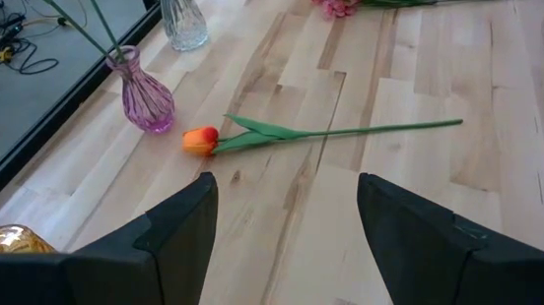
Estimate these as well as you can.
Please report the distance between the fingertips and the orange tulip @ 199,138. Give it in centimetres. Digits only.
Answer:
27.2
